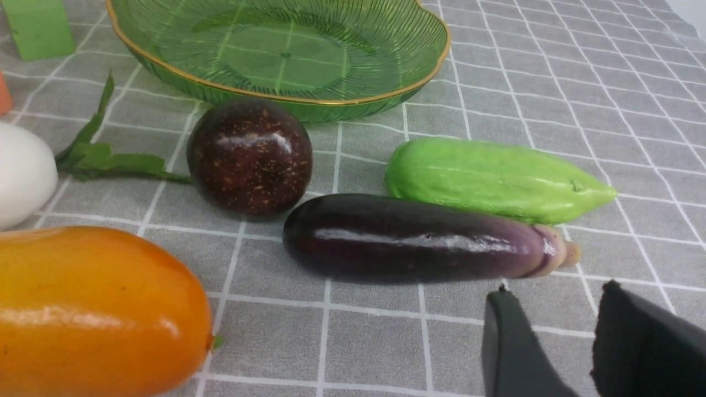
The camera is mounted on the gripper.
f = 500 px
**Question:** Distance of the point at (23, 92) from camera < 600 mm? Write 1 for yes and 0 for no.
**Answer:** 1

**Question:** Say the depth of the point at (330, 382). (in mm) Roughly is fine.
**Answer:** Approximately 216 mm

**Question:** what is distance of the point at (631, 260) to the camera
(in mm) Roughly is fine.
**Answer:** Approximately 301 mm

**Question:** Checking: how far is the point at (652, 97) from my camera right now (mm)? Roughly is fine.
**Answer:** Approximately 459 mm

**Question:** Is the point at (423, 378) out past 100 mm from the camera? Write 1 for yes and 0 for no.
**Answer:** 1

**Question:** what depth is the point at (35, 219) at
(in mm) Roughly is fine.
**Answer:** Approximately 252 mm

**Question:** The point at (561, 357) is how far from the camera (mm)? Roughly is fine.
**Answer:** Approximately 244 mm

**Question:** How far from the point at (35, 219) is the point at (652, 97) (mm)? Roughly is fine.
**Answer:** Approximately 487 mm

